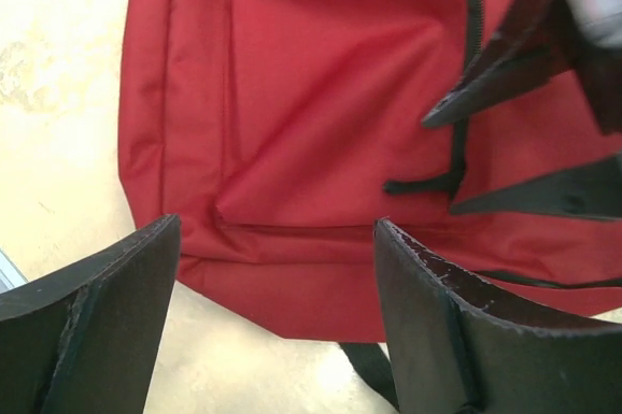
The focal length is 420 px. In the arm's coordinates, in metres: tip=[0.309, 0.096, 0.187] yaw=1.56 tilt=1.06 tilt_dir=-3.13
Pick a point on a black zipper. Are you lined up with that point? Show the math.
Black zipper: at (448, 183)
Going straight down, the gripper lands at: (291, 241)
Error right in the picture: about 0.095 m
Error up in the picture: about 0.033 m
Picture right, in the arm's axes = (cos(yaw), sin(yaw)) = (cos(1.56), sin(1.56)) = (0.011, 1.000)
Picture up, in the arm's axes = (-sin(yaw), cos(yaw)) = (-1.000, 0.011)
Move = error right * picture right + error up * picture up = 0.095 * (0.011, 1.000) + 0.033 * (-1.000, 0.011) = (-0.032, 0.095) m
Target = tip + move = (0.309, 0.096) + (-0.032, 0.095) = (0.277, 0.191) m
Distance to move = sqrt((-0.032)^2 + 0.095^2) = 0.100 m
Lined up (within 0.02 m)? 0.100 >= 0.02, so no
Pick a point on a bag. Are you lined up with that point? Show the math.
Bag: at (297, 36)
Going straight down, the gripper lands at: (291, 241)
Error right in the picture: about 0.005 m
Error up in the picture: about 0.135 m
Picture right, in the arm's axes = (cos(yaw), sin(yaw)) = (cos(1.56), sin(1.56)) = (0.011, 1.000)
Picture up, in the arm's axes = (-sin(yaw), cos(yaw)) = (-1.000, 0.011)
Move = error right * picture right + error up * picture up = 0.005 * (0.011, 1.000) + 0.135 * (-1.000, 0.011) = (-0.135, 0.006) m
Target = tip + move = (0.309, 0.096) + (-0.135, 0.006) = (0.174, 0.102) m
Distance to move = sqrt((-0.135)^2 + 0.006^2) = 0.135 m
Lined up (within 0.02 m)? 0.135 >= 0.02, so no
